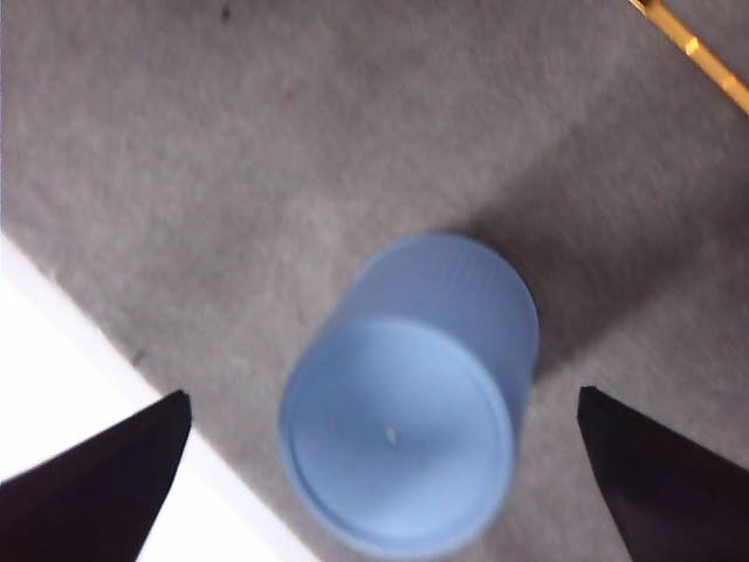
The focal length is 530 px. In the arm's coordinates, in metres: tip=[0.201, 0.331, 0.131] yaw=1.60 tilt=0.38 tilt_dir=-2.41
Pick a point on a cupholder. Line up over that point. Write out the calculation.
Cupholder: at (404, 422)
Where the gripper would land: (388, 406)
Gap right in the picture ≈ 0.005 m
Gap up in the picture ≈ -0.002 m
Picture right, in the arm's axes = (cos(yaw), sin(yaw)) = (cos(1.60), sin(1.60)) = (-0.029, 1.000)
Picture up, in the arm's axes = (-sin(yaw), cos(yaw)) = (-1.000, -0.029)
Move = gap right × picture right + gap up × picture up = 0.005 × (-0.029, 1.000) + (-0.002) × (-1.000, -0.029) = (0.002, 0.005) m
New position = tip + move = (0.201, 0.331) + (0.002, 0.005) = (0.203, 0.336) m
Distance to move = √(0.002² + 0.005²) = 0.005 m
Lined up already (within 0.02 m)? 0.005 < 0.02, so yes
